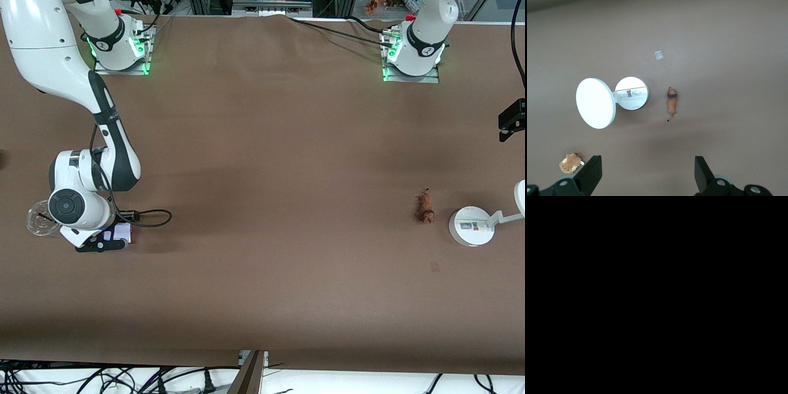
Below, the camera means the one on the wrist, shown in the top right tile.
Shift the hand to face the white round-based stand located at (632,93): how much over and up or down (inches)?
left 3.3 in, up 2.0 in
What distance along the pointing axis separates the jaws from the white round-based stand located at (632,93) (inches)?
15.7 in
